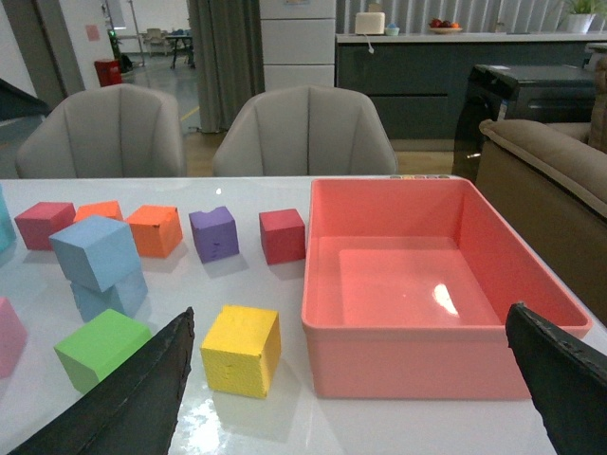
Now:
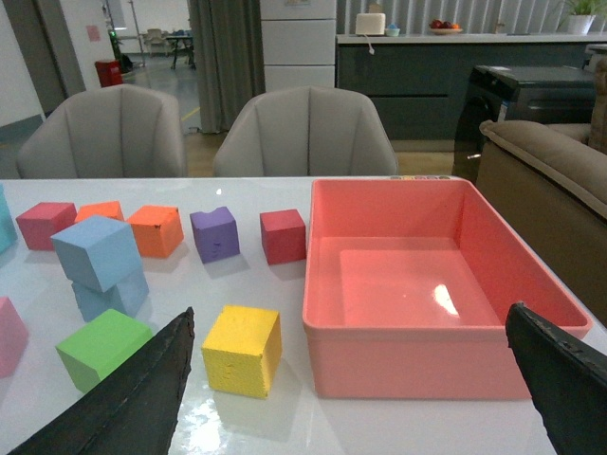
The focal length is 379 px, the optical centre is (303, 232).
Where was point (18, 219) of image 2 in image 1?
[17, 219]
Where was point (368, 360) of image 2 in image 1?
[367, 360]
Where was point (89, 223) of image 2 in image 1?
[88, 223]
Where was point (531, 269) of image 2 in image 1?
[531, 269]
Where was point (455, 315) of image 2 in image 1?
[455, 314]
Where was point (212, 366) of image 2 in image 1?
[211, 366]
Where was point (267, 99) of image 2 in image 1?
[267, 98]
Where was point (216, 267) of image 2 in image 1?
[215, 267]
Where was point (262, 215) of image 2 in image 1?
[261, 215]
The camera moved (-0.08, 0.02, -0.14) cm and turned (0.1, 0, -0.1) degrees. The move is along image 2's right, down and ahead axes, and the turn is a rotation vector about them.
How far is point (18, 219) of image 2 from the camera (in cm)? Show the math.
Match in image 1: (17, 219)
Lens distortion: small
With the camera's turn undone = (17, 219) rotated by (-0.1, 0, 0.1) degrees = (17, 219)
Parallax in x = 17 - 18 = -1 px, too small to triangulate
Estimated depth ≈ 59.5 cm
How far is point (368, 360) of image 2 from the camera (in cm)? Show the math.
Match in image 1: (367, 360)
Lens distortion: small
With the camera's turn undone = (367, 360) rotated by (-0.1, 0, 0.1) degrees = (367, 361)
Parallax in x = 367 - 368 = -1 px, too small to triangulate
Estimated depth ≈ 33.5 cm
